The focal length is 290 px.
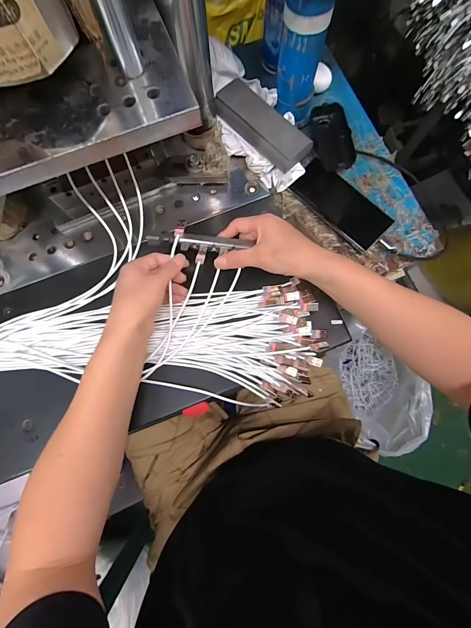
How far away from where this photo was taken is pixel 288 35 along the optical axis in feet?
1.191

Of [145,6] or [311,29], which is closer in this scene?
[145,6]

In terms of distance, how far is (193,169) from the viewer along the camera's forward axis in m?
0.430

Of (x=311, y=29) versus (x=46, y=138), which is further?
(x=311, y=29)

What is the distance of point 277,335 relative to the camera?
40.8 cm

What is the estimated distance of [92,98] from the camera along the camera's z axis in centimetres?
27.5

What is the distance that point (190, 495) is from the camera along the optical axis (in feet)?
1.608

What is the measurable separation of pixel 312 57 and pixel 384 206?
8.85 inches

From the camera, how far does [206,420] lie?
1.931 feet

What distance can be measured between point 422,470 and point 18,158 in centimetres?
149.3

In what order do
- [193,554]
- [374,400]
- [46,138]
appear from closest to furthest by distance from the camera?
1. [46,138]
2. [193,554]
3. [374,400]

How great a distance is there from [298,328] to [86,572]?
0.354 meters

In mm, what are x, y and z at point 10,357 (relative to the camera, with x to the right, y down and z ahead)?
(-308, 60, 395)

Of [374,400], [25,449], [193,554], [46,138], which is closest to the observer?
[46,138]

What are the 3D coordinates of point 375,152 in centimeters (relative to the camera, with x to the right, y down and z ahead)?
(22.5, -25.9, 46.5)

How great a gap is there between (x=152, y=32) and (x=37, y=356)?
1.303 feet

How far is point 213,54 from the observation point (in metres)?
0.449

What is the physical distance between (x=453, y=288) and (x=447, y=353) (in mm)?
839

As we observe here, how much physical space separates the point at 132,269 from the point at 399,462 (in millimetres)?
1336

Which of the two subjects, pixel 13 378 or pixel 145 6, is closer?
pixel 145 6

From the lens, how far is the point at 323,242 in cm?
44.0

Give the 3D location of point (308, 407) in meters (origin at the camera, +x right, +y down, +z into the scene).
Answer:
(0.138, 0.177, 0.548)

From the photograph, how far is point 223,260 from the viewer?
1.276 feet
